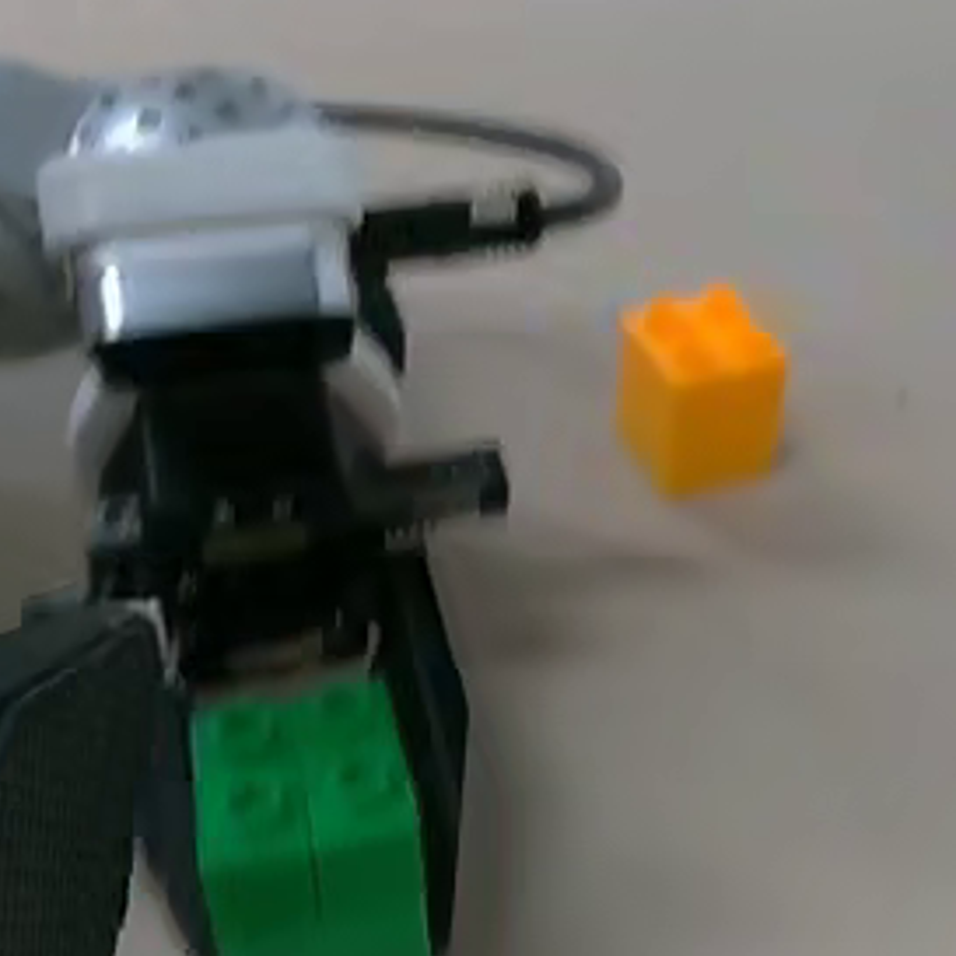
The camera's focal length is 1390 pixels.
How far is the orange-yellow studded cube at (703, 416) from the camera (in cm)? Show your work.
Real size ~ 4.9 cm
Opposite edges: (703, 292), (703, 488)
Size in pixels = 488 - 292 = 196 px
Distance from the camera = focal length * real size / size in pixels = 1390 * 4.9 / 196 = 34.8 cm
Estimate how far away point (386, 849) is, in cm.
20.9
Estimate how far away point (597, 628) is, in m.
0.306
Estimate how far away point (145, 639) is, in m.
0.098
